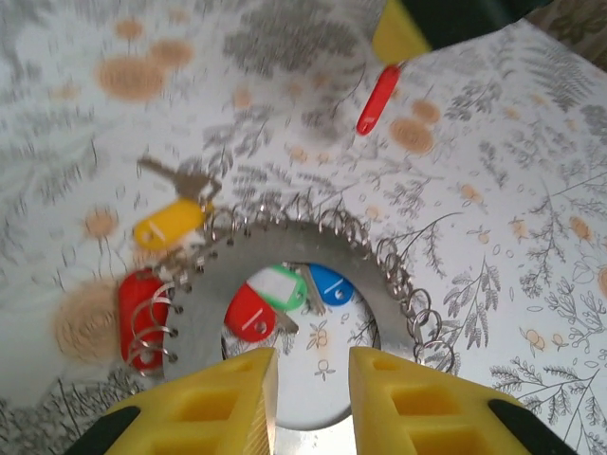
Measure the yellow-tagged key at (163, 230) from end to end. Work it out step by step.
Actual span ≈ 4.0 cm
Opposite edges: (139, 245), (201, 209)
Span in the image = √((201 - 139)² + (245 - 209)²) = 72 px
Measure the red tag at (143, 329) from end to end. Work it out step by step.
Actual span ≈ 5.0 cm
Opposite edges: (143, 270), (143, 373)
Span in the image = 373 - 270 = 103 px
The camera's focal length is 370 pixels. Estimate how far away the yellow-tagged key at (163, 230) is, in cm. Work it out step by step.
Depth = focal length × actual span / span in the image = 370 × 4.0 / 72 = 20.6 cm
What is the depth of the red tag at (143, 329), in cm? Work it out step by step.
Depth = focal length × actual span / span in the image = 370 × 5.0 / 103 = 18.0 cm
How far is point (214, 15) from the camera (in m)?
0.32
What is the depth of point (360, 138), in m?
0.29
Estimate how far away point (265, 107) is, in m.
0.28
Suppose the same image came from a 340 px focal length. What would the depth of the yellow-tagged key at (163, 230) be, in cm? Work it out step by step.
Depth = focal length × actual span / span in the image = 340 × 4.0 / 72 = 18.9 cm
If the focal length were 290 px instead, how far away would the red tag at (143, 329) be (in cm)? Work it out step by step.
Depth = focal length × actual span / span in the image = 290 × 5.0 / 103 = 14.1 cm
